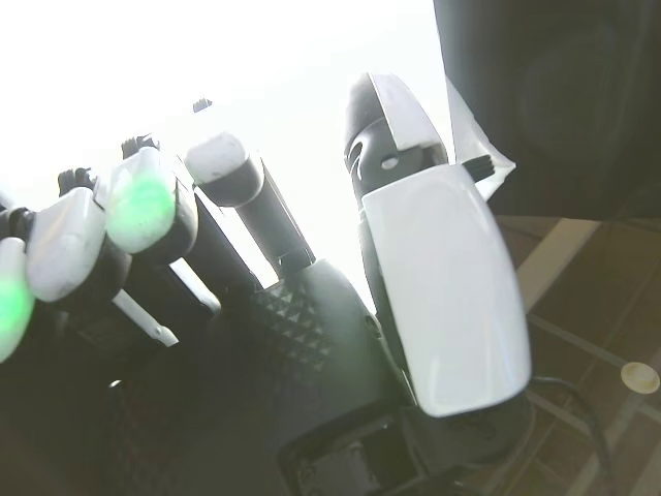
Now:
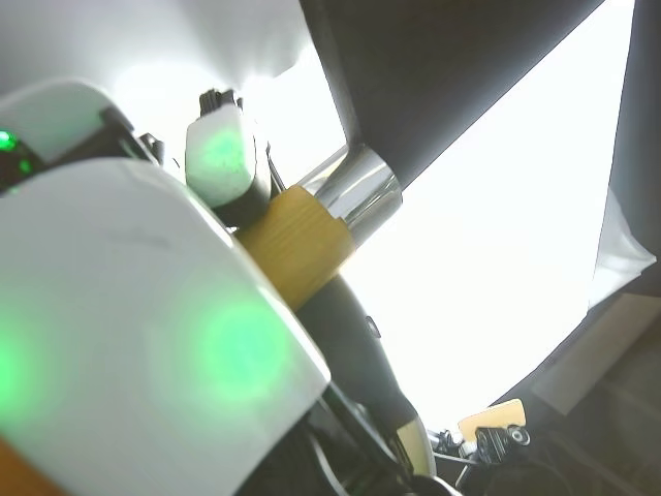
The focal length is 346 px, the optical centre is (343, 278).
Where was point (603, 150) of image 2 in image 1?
[426, 40]
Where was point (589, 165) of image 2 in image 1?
[414, 56]
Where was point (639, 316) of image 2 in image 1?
[559, 254]
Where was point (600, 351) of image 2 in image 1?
[526, 290]
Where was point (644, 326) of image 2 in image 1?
[564, 262]
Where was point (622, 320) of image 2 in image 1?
[545, 260]
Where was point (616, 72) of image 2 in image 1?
out of view
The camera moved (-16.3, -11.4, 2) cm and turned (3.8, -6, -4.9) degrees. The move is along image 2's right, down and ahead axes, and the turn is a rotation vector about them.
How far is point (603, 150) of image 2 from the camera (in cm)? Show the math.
Match in image 1: (426, 40)
Lens distortion: too large to triangulate
Estimated depth: about 45.2 cm
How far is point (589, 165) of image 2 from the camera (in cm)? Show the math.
Match in image 1: (414, 56)
Lens distortion: too large to triangulate
Estimated depth: about 45.6 cm
